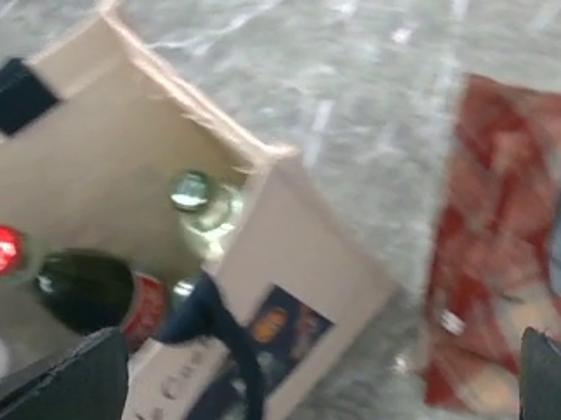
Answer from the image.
For the red plaid cloth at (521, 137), what's the left/right correction for the gripper? A rough figure will do. Write numbers in words. Fourteen centimetres right
Tell me the along-axis distance from the gripper's tips to the dark red-labelled bottle. A rough figure will do. Write numbers in words. Sixteen centimetres
What's the forward offset of the red plaid cloth from the fingertips along the tool axis? A rough figure will do. Write numbers in words. Thirty-two centimetres
Left/right offset of the dark red-labelled bottle with respect to the end effector? A rough figure will do. Write numbers in words. Fourteen centimetres left
